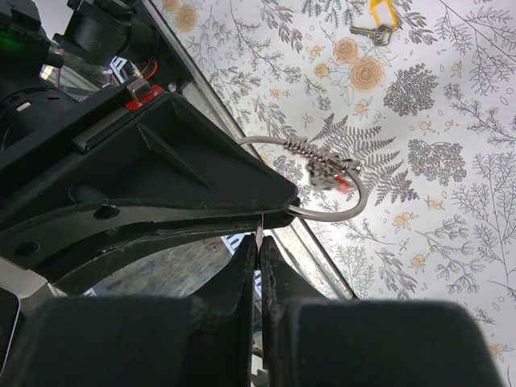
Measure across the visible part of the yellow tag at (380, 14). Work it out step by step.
Real size ≈ 2.6 cm
Edge pixels: (372, 14), (395, 14)
Apparent size = 395 − 372 = 23 px
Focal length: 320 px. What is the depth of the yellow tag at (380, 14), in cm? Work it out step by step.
Distance = focal length × real size ÷ apparent size = 320 × 2.6 ÷ 23 = 36.2 cm
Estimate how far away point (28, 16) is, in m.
0.206
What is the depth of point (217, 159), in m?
0.152
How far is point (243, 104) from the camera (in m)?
0.471
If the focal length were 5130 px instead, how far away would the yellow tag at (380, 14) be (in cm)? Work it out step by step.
Distance = focal length × real size ÷ apparent size = 5130 × 2.6 ÷ 23 = 579.9 cm
